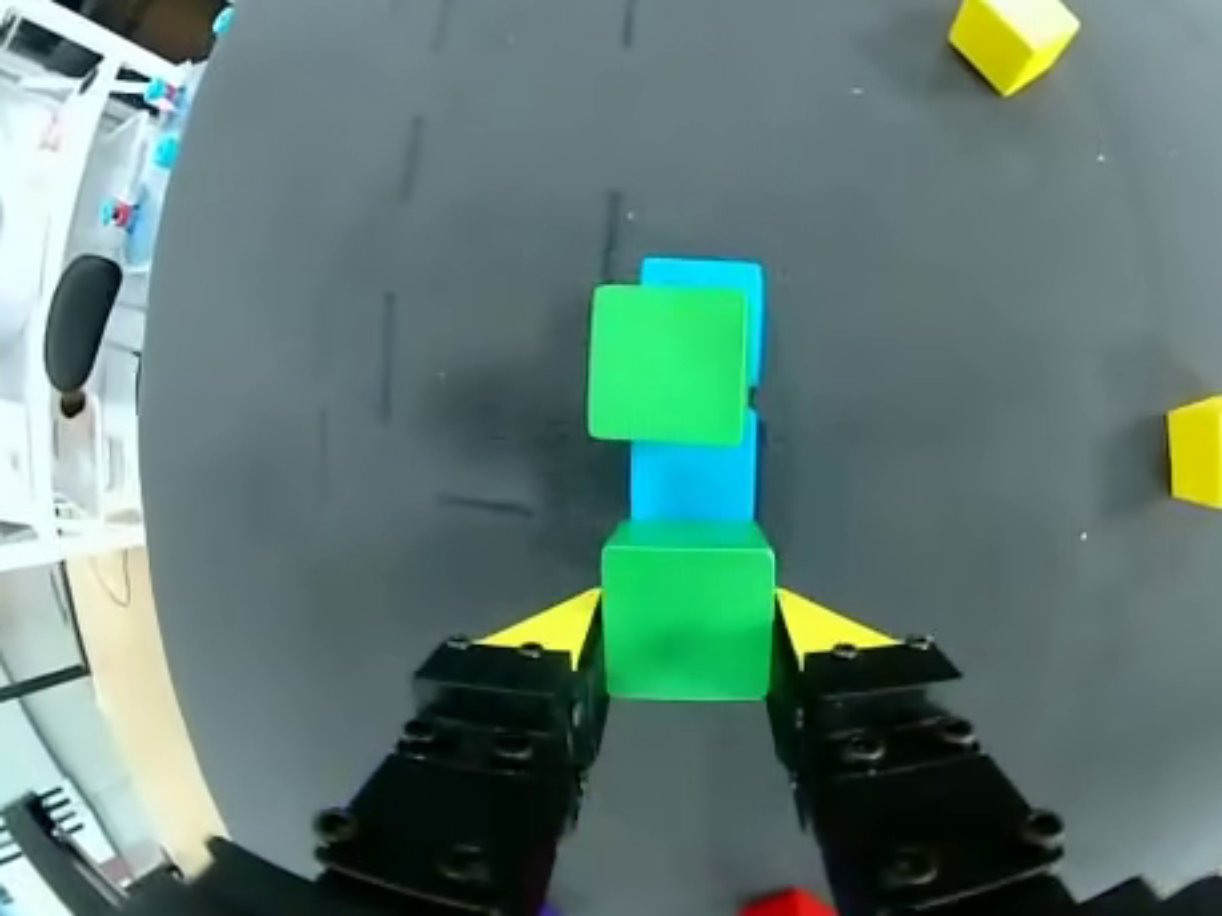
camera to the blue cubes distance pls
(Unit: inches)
5.3 inches
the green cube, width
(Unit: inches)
1.2 inches
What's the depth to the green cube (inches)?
4.1 inches
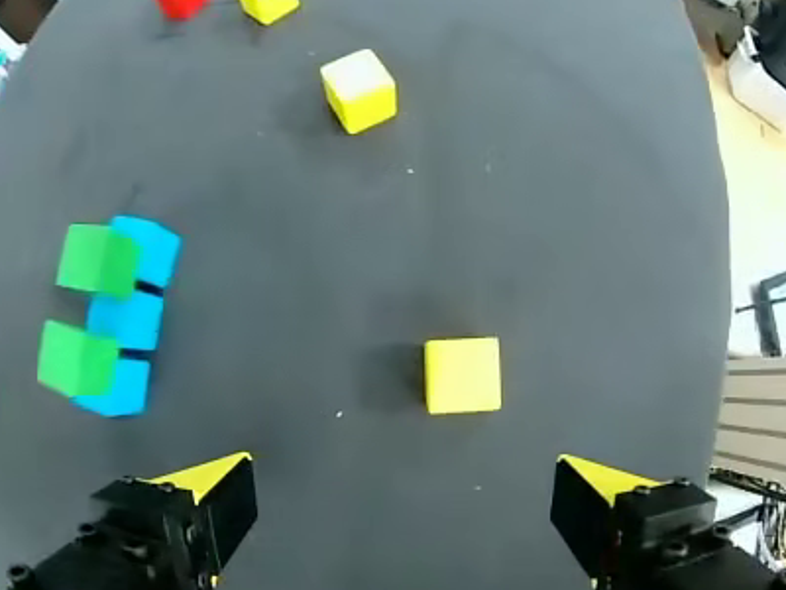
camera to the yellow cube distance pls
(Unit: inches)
6.6 inches
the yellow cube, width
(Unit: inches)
1.2 inches
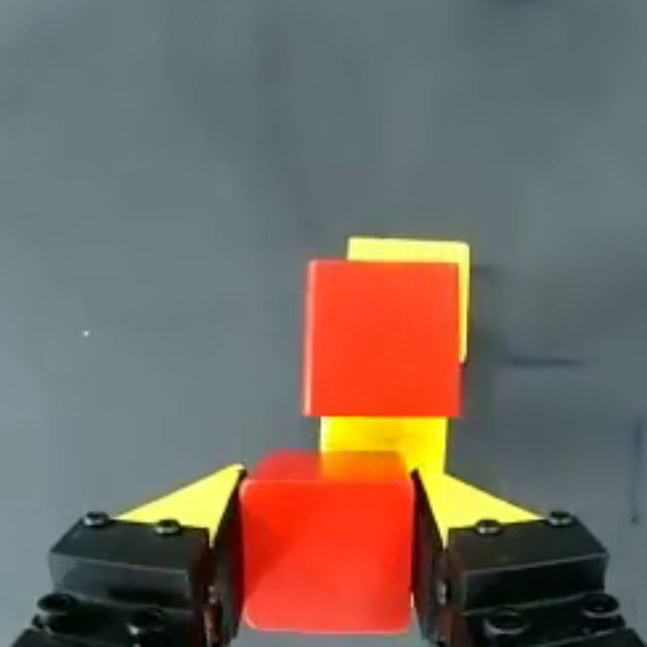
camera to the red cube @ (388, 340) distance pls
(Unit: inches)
4.2 inches
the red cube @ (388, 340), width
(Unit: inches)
1.2 inches
